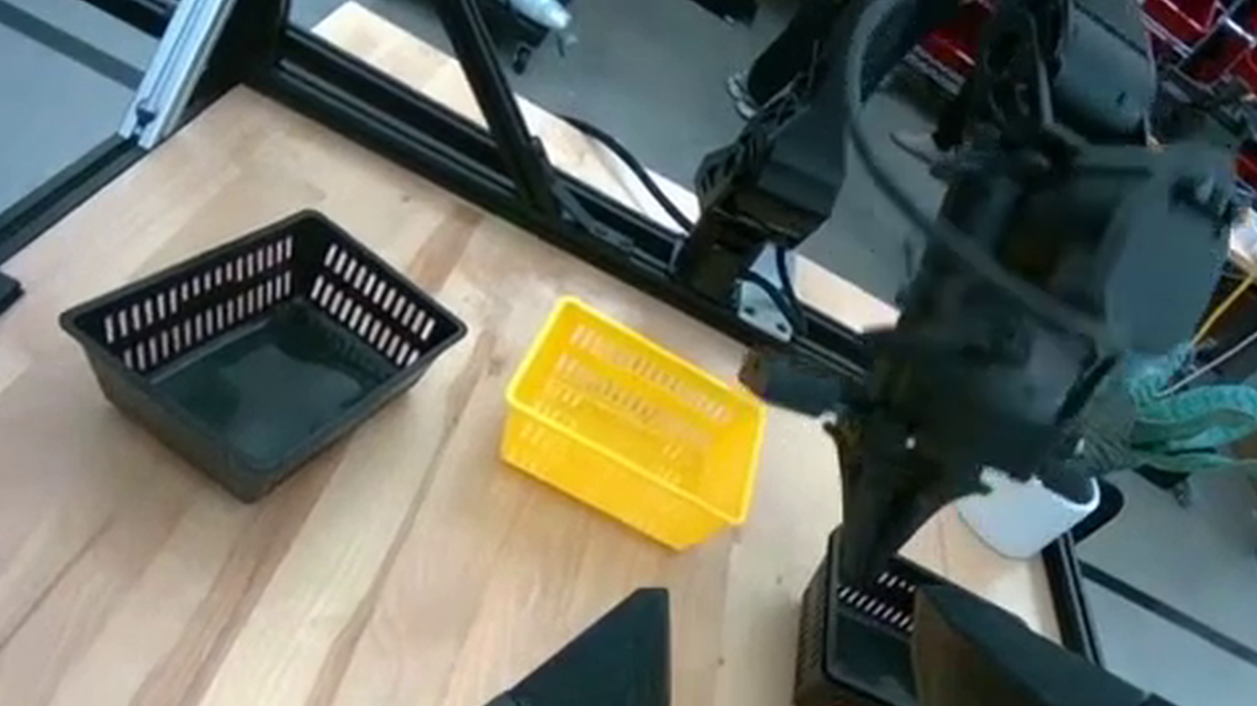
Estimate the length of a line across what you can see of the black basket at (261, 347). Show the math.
True size ≈ 15.0 cm
Edge pixels: (139, 422), (370, 254)
Apparent size = √((370 - 139)² + (422 - 254)²) = 286 px
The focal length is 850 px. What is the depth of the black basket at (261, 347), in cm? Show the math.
Distance = focal length · true size / apparent size = 850 · 15.0 / 286 = 44.6 cm
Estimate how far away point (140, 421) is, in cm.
39.0
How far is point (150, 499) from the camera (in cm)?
38.3
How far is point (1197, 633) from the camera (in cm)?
251.6
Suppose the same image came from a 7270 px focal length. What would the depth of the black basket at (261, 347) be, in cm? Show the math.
Distance = focal length · true size / apparent size = 7270 · 15.0 / 286 = 381.3 cm
